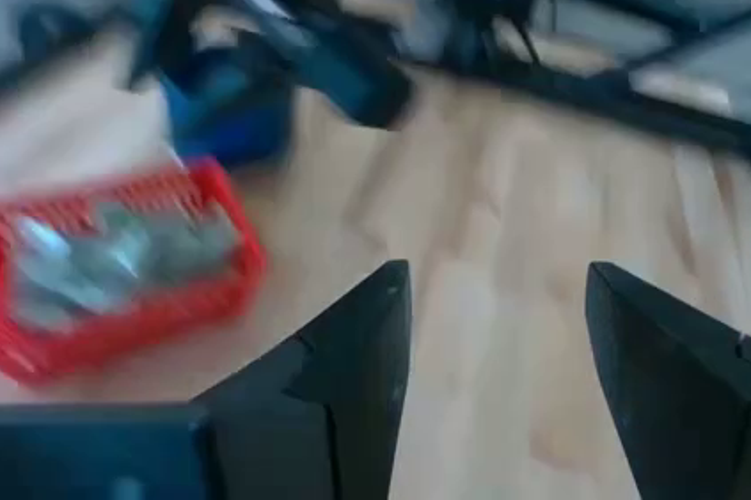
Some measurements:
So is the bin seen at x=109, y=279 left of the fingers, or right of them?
left
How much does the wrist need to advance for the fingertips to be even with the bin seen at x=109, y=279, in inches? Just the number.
7.6
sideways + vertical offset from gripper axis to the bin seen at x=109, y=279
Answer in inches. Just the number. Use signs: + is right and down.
(-8.1, 4.2)
